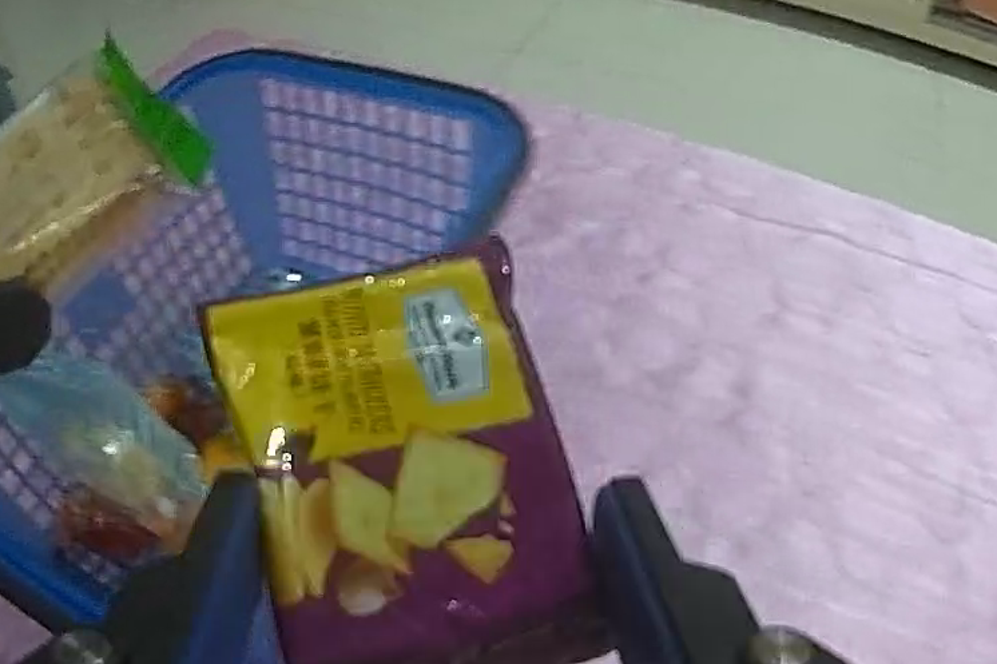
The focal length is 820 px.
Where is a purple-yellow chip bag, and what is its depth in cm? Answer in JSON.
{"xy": [421, 505], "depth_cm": 10.3}
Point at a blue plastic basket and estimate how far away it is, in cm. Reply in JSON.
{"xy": [346, 167], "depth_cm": 37.6}
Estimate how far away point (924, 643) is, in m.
0.27
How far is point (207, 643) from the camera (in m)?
0.08
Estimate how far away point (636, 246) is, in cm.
43.1
